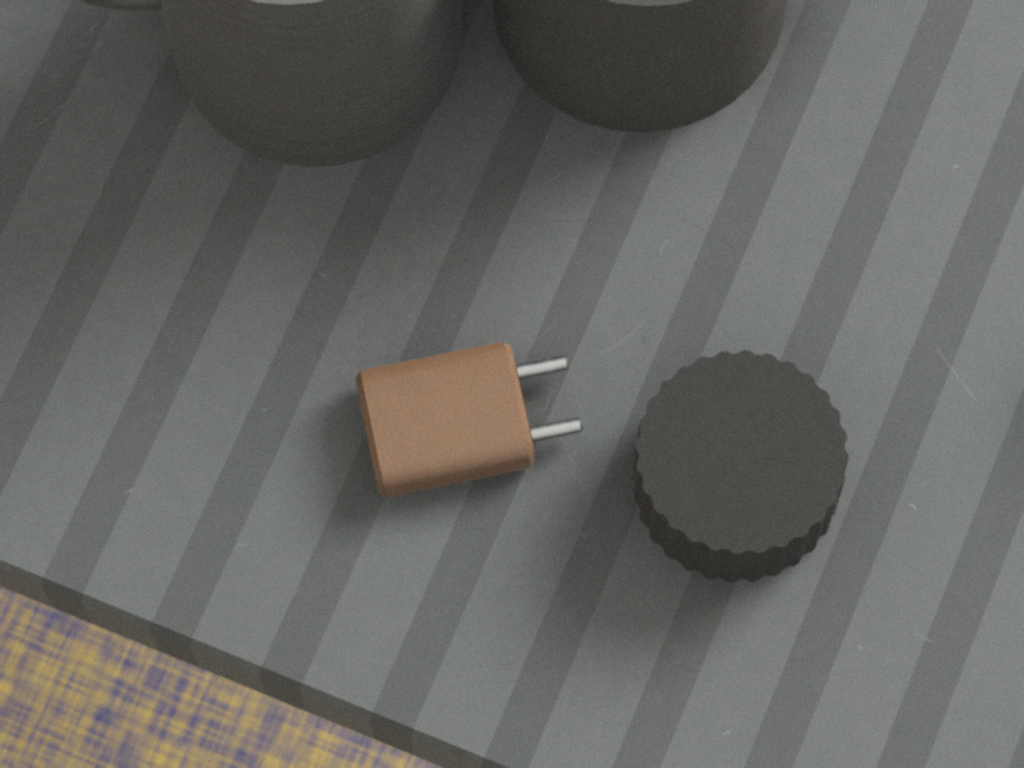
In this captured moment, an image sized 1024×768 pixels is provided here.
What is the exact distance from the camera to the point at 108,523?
3.156 feet

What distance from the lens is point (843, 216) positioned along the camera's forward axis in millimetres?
989

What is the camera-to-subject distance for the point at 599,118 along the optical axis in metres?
0.992

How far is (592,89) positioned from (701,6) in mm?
64

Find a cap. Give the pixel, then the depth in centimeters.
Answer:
[739,466], 93.3 centimeters

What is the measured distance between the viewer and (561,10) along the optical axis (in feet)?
3.059

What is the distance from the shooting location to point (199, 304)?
98.2cm

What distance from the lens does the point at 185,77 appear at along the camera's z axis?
98.6 cm

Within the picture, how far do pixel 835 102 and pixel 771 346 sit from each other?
7.9 cm

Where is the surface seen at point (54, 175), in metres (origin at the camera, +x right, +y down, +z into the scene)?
(-0.134, -0.061, 0.995)

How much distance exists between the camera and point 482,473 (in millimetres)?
956

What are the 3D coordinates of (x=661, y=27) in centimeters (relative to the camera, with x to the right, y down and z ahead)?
(4.1, -9.7, 92.7)

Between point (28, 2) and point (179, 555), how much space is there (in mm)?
178

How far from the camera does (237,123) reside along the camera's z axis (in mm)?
979

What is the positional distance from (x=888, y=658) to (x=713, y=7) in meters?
0.188
